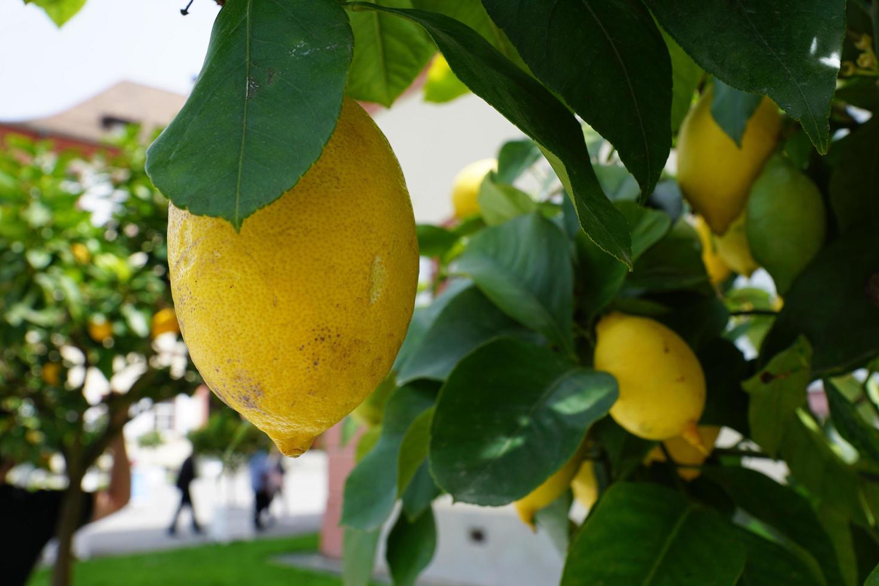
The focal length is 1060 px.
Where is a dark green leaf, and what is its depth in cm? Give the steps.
Pixel: (512, 419)
Opposite edges: (434, 475), (583, 368)
Size in the image = sqrt((583 - 434)^2 + (475 - 368)^2) = 183 px
Real size: about 7.5 cm
Distance = focal length * real size / size in the image = 1060 * 7.5 / 183 = 43.4 cm
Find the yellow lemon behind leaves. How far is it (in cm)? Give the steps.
Pixel: (302, 288)
Opposite edges: (241, 412), (379, 130)
Size in the image = sqrt((379 - 241)^2 + (412 - 130)^2) = 314 px
Real size: about 9.6 cm
Distance = focal length * real size / size in the image = 1060 * 9.6 / 314 = 32.4 cm
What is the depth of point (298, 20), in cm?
30.7
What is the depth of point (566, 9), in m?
0.343
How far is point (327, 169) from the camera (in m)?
0.326
